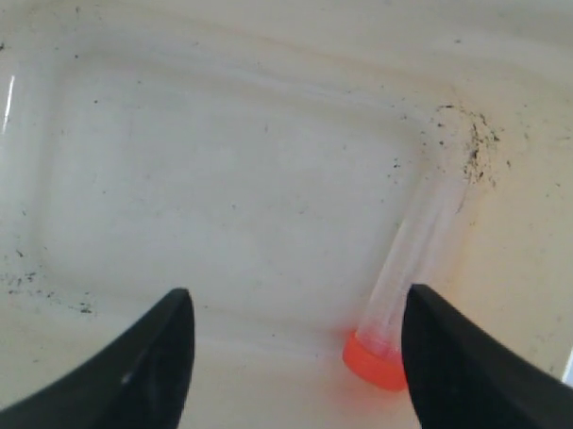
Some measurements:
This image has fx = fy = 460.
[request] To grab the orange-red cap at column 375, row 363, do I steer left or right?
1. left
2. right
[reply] 2
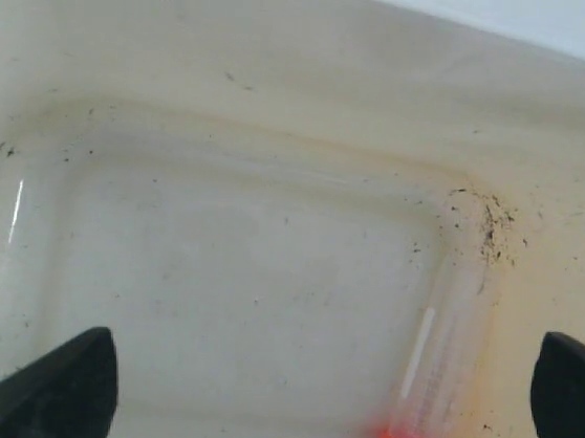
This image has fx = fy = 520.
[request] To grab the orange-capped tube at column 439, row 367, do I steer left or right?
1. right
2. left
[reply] 1
